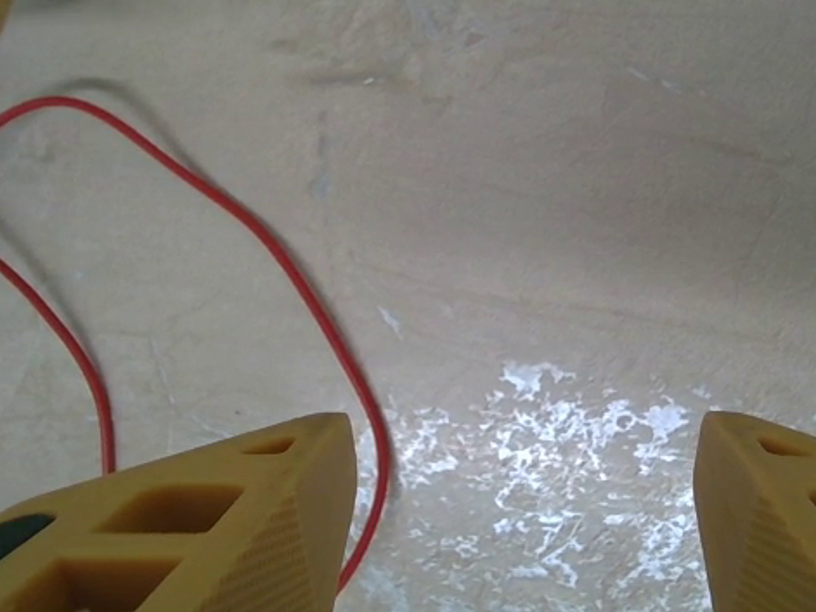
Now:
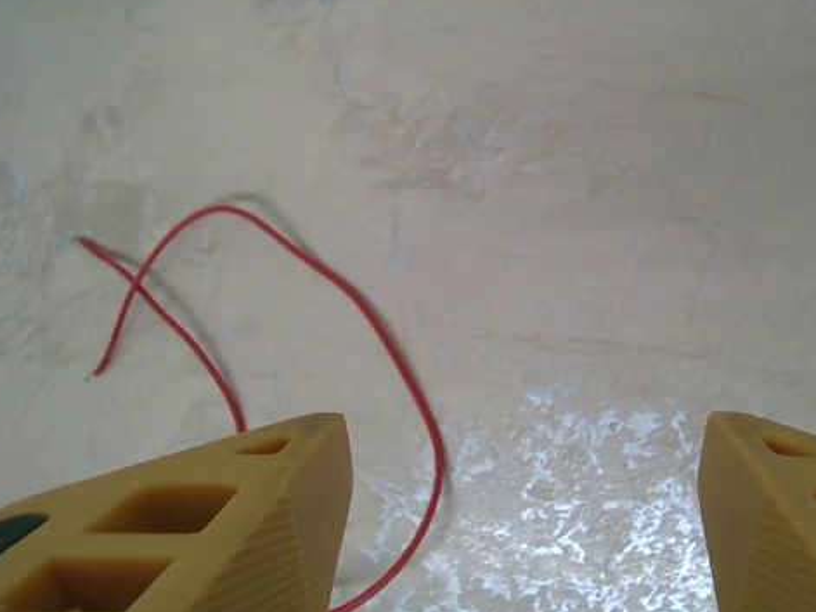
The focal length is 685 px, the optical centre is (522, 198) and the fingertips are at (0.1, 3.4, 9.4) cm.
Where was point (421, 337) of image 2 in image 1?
[359, 293]
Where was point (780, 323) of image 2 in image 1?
out of view
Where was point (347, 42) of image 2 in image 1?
out of view
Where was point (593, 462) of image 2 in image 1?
[594, 465]
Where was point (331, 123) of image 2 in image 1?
out of view
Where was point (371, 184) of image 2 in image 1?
[286, 77]
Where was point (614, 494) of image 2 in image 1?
[619, 506]
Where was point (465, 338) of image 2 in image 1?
[420, 298]
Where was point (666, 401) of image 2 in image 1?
[697, 392]
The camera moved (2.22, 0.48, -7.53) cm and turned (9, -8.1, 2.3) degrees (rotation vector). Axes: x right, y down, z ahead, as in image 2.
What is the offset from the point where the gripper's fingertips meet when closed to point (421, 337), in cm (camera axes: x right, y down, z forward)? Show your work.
Match in image 1: (359, 293)
Lens distortion: small
Corrected for the turn = (359, 293) rotated by (-9, 8.1, -2.3) degrees = (461, 407)
Parallax in y = 407 - 337 = 70 px
Pixels from centre = 407 - 198 = 209 px
Depth = (focal length × move down - pixels from centre × move ahead) / parallax = (685 × 0.48 - 209 × (-7.53)) / 70 = (328.8 - (-1573.77)) / 70 = 1902.57 / 70 = 27.2 cm
Right of the camera = (x - centre x) × depth / focal length = (421 - 522) × 27.2 / 685 = -4.0 cm
Down from the camera = (y - centre y) × depth / focal length = (337 - 198) × 27.2 / 685 = 5.5 cm
From the fingertips = (right, down, depth) - fingertips = (-4.0, 5.5, 27.2) - (0.1, 3.4, 9.4) = (-4.1, 2.1, 17.8) cm
Between the fingers? no
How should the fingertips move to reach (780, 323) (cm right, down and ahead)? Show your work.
Match in image 1: out of view, so can't triangulate
Depth ≈ 22.3 cm
Right of the camera = (x - centre x) × depth / focal length = (780 - 522) × 22.3 / 685 = 8.4 cm
Down from the camera = (y - centre y) × depth / focal length = (323 - 198) × 22.3 / 685 = 4.1 cm
From the fingertips = (right, down, depth) - fingertips = (8.4, 4.1, 22.3) - (0.1, 3.4, 9.4) = (8.3, 0.7, 12.9) cm
Between the fingers? no
